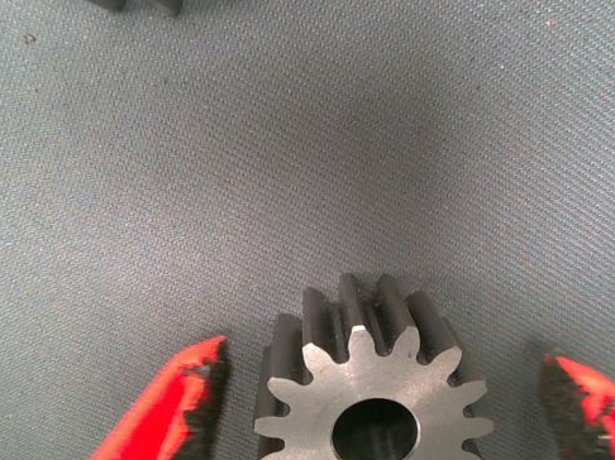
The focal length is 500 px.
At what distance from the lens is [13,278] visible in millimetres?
100

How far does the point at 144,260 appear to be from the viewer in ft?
0.33

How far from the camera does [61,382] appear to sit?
0.350 feet

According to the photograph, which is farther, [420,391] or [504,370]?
[504,370]

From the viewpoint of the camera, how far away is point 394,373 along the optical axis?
0.08 metres

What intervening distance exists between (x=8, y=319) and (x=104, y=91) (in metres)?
0.05

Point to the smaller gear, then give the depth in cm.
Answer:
(371, 431), 8.9 cm

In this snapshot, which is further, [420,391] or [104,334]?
[104,334]

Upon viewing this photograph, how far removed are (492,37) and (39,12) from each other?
8.1cm

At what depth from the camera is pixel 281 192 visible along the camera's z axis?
0.10 metres

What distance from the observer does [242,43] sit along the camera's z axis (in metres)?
0.09

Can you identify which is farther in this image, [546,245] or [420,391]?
[546,245]

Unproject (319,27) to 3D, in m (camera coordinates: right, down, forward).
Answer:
(0.002, -0.037, 0.090)

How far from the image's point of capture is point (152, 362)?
10.6 cm

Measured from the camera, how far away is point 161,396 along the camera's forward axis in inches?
3.09

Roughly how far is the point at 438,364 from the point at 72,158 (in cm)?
7.6

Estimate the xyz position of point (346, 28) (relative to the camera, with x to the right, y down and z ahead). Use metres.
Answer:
(0.007, -0.036, 0.090)

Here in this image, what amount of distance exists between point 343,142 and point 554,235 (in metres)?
0.05
